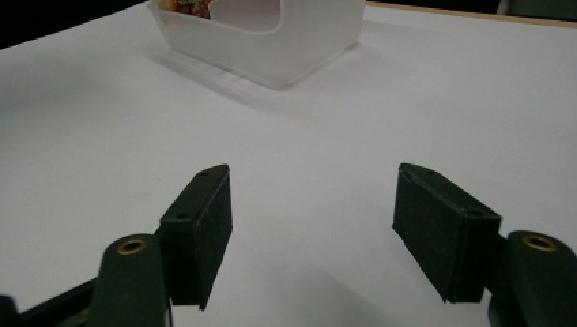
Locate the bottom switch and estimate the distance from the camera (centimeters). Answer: I can't see the bottom switch here.
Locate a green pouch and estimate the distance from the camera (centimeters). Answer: This image doesn't seem to have a green pouch in it.
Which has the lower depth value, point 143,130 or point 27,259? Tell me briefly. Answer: Point 27,259 sits closer.
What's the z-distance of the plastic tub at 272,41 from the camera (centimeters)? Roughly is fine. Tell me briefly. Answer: Looks like 23 cm.
